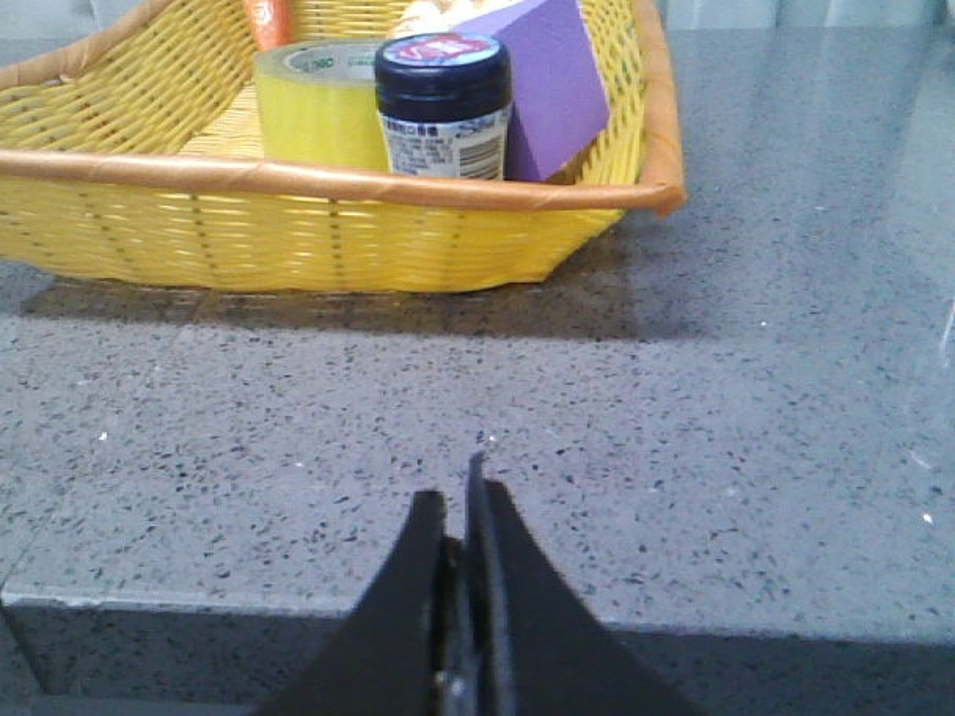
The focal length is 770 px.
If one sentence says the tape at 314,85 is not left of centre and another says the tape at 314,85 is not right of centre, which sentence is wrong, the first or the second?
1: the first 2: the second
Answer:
1
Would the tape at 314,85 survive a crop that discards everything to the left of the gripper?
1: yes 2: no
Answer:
2
